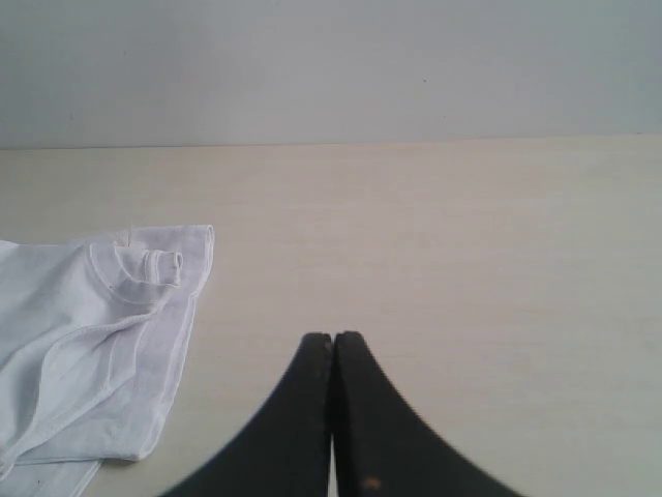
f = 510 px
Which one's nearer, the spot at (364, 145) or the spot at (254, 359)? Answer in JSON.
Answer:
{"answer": "spot at (254, 359)"}
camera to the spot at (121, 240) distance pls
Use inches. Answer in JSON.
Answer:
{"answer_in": 18}
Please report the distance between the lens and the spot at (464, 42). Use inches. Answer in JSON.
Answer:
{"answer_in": 23}
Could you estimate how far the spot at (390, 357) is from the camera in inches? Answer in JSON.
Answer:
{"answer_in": 14}
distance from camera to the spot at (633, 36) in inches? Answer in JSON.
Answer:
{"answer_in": 22}
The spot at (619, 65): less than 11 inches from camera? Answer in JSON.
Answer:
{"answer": false}
